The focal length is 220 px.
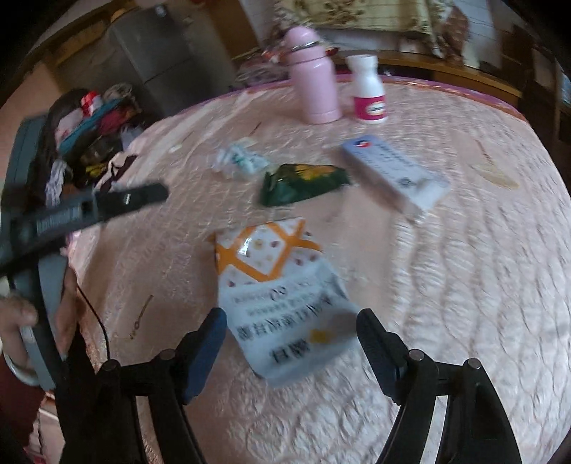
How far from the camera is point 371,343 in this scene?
0.091 metres

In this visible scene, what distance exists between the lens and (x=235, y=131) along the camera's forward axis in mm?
395

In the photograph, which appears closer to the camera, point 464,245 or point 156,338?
point 464,245

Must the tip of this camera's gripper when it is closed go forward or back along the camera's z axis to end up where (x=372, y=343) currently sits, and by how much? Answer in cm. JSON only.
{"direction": "back", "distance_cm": 4.0}

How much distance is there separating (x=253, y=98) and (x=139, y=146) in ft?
1.811

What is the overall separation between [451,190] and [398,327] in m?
0.152

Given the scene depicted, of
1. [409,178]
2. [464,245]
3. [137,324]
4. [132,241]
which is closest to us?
[464,245]

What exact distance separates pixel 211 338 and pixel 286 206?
159mm

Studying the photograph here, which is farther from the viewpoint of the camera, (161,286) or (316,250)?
(161,286)

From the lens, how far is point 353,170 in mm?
221

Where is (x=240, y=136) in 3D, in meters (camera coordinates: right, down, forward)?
(-0.093, -0.217, 0.368)

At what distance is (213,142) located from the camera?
1.298ft

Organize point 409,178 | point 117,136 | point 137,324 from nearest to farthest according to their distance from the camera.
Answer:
point 409,178
point 137,324
point 117,136

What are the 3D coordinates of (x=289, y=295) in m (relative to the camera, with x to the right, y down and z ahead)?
(0.000, 0.030, 0.146)

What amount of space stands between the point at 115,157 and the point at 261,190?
0.814 metres

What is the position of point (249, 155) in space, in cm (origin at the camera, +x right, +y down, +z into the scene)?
(-4.8, -11.7, 24.7)

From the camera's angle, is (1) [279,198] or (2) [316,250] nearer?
(2) [316,250]

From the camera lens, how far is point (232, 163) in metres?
0.251

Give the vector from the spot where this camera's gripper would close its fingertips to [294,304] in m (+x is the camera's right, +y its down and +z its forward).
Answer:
(0.003, -0.001, 0.014)

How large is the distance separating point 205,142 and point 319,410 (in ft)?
1.635

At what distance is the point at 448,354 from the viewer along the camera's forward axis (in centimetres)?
10.6

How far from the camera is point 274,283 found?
15.0cm

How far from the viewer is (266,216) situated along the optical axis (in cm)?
22.2

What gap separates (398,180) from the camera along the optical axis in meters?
0.171

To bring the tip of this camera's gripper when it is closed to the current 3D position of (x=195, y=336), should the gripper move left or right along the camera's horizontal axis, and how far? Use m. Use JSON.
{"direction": "left", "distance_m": 0.044}

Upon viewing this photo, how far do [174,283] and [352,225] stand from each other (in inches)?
7.49

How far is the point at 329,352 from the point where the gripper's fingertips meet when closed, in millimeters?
37
